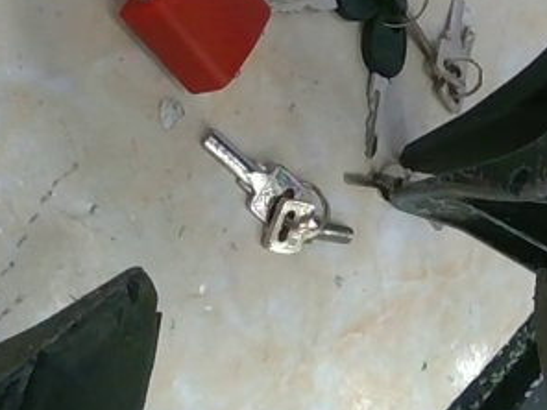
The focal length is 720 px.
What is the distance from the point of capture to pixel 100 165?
19.5 centimetres

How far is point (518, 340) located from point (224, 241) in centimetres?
19.6

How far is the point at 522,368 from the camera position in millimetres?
356

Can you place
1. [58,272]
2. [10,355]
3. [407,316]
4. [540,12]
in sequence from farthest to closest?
[540,12], [407,316], [58,272], [10,355]

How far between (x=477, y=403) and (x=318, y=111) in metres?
0.168

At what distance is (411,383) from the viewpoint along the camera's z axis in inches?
11.40

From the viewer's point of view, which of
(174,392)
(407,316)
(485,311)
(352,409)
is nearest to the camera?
(174,392)

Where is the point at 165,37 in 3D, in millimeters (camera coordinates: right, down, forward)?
(-28, -43, 190)

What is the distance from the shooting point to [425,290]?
0.967 ft

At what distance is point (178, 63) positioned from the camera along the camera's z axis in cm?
19.7

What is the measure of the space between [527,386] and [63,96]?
0.903 ft

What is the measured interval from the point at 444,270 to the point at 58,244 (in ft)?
0.568

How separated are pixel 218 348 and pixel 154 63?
0.087 m

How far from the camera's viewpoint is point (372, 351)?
10.72 inches

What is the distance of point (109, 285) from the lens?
139mm

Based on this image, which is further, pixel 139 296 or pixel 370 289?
pixel 370 289

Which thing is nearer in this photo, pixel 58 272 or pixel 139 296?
pixel 139 296

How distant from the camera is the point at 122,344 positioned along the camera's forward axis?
12.9cm

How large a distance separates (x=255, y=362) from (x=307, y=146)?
74 mm

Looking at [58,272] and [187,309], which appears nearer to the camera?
[58,272]

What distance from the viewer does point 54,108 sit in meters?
0.186

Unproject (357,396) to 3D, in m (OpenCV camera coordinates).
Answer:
(0.032, 0.071, 0.268)

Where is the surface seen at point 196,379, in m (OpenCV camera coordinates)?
(-0.022, 0.052, 0.218)
